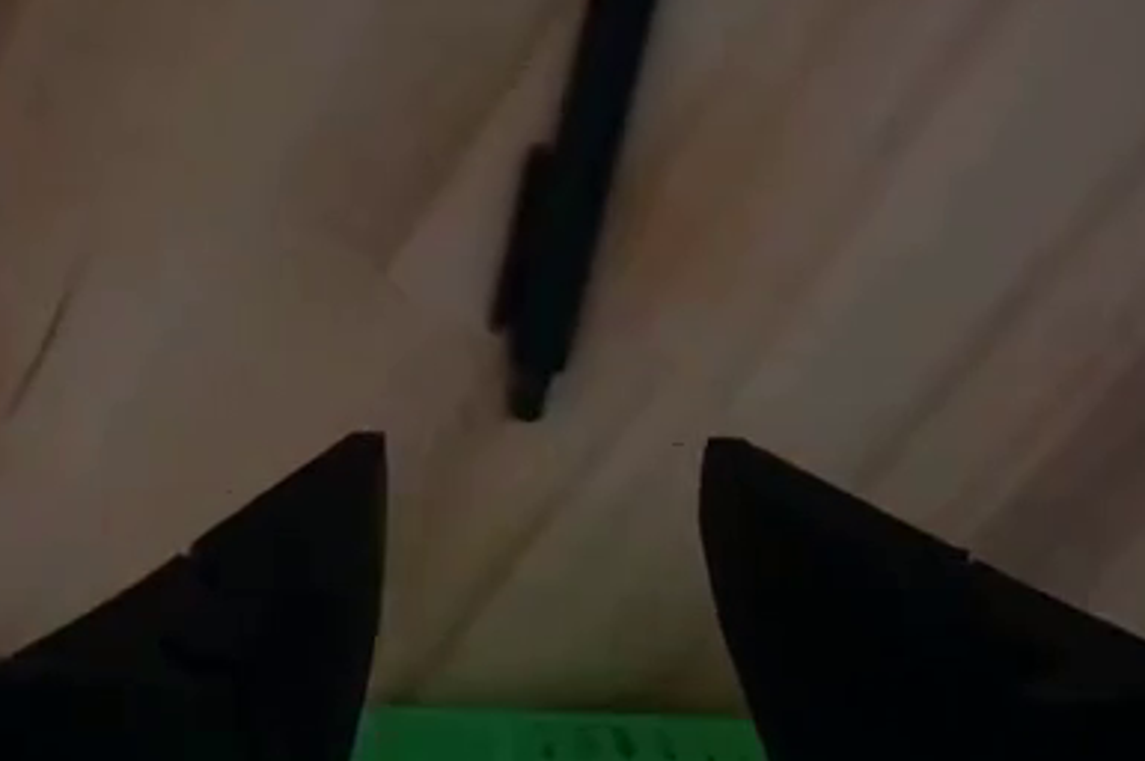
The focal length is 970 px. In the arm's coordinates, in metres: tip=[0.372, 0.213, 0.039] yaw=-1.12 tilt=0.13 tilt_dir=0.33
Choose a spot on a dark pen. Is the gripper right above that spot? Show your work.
Dark pen: at (584, 105)
Spot straight below the gripper: (536, 381)
Gap right in the image ≈ 0.006 m
Gap up in the image ≈ 0.043 m
Image right, in the arm's axes = (cos(yaw), sin(yaw)) = (cos(-1.12), sin(-1.12)) = (0.436, -0.900)
Image up, in the arm's axes = (-sin(yaw), cos(yaw)) = (0.900, 0.436)
Move = gap right × image right + gap up × image up = 0.006 × (0.436, -0.900) + 0.043 × (0.900, 0.436) = (0.041, 0.013) m
Goal = tip + move = (0.372, 0.213) + (0.041, 0.013) = (0.413, 0.226) m
Distance to move = √(0.041² + 0.013²) = 0.043 m
Lined up (within 0.02 m)? 0.043 ≥ 0.02, so no
